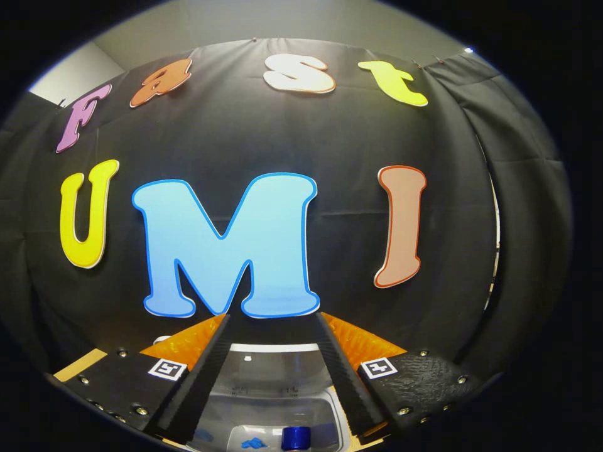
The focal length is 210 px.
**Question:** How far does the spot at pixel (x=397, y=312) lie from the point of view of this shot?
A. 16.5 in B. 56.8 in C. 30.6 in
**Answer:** A.

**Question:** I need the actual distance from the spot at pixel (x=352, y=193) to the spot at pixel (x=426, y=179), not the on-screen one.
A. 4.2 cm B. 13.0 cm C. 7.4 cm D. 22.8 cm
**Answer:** D.

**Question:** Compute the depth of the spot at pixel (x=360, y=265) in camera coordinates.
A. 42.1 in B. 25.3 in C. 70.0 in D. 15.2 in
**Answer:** D.

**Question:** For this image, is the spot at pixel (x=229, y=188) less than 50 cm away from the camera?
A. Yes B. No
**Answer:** A.

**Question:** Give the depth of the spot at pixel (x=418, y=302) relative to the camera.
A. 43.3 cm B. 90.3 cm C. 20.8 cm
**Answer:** A.

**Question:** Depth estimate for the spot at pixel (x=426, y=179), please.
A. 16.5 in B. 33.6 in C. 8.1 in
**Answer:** A.

